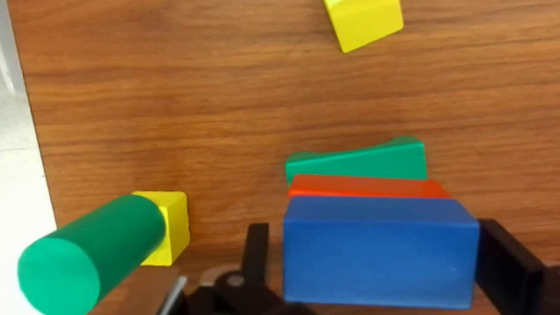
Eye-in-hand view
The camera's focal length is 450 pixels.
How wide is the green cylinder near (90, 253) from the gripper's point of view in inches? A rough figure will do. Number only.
1
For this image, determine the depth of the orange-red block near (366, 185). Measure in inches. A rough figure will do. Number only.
7
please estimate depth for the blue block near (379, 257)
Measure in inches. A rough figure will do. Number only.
5
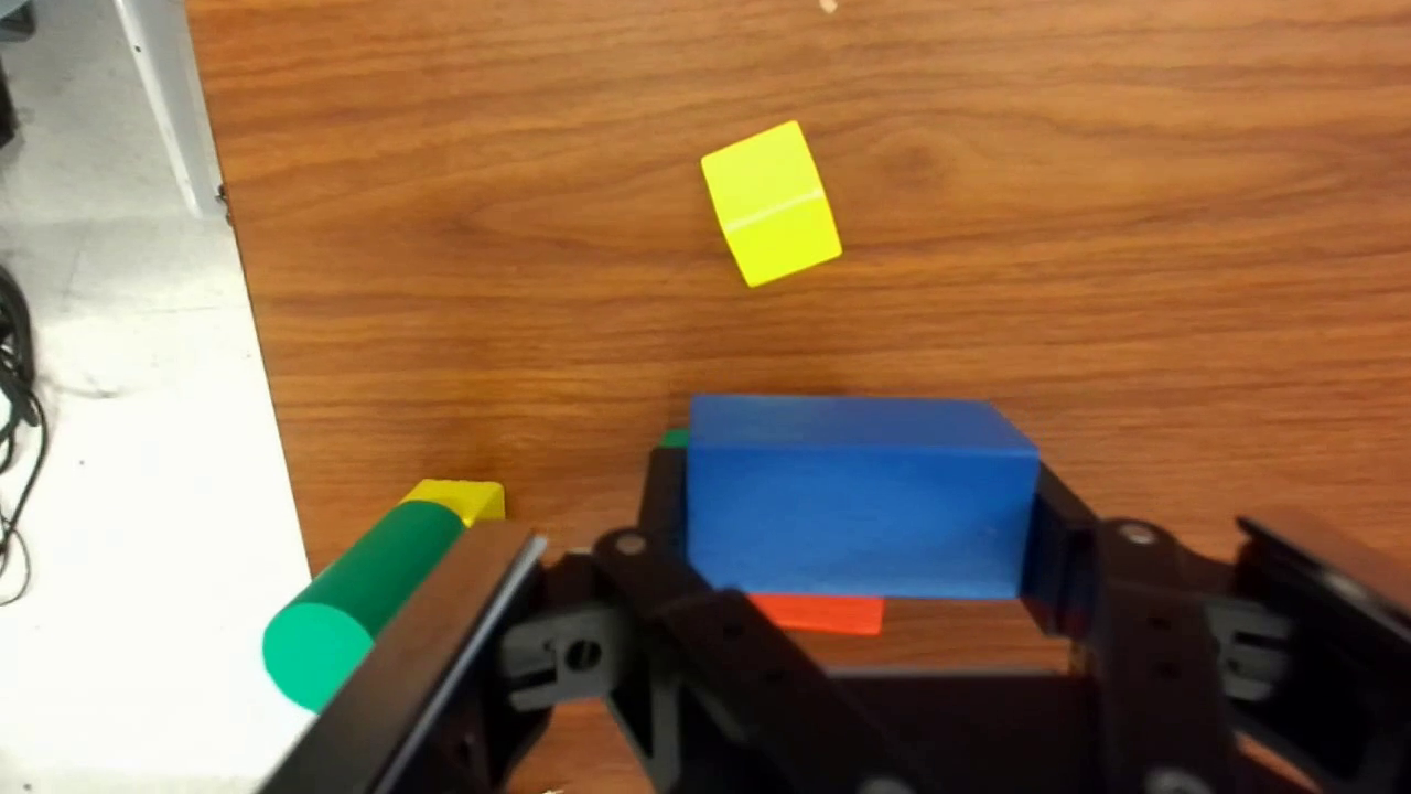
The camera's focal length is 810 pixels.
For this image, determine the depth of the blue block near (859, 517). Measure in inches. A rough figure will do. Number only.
6
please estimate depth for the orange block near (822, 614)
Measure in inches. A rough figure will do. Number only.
9
